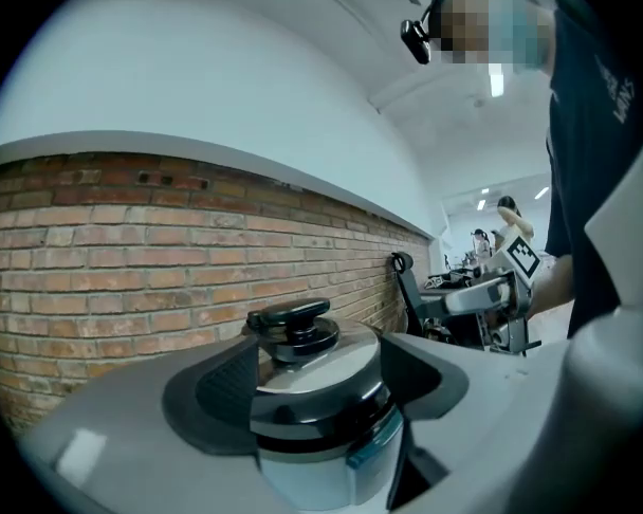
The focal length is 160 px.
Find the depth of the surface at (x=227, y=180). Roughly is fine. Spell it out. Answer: Forty-seven centimetres.
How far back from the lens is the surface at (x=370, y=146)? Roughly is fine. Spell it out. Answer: Ninety-eight centimetres.
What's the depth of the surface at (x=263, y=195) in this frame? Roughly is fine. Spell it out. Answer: Fifty-six centimetres.
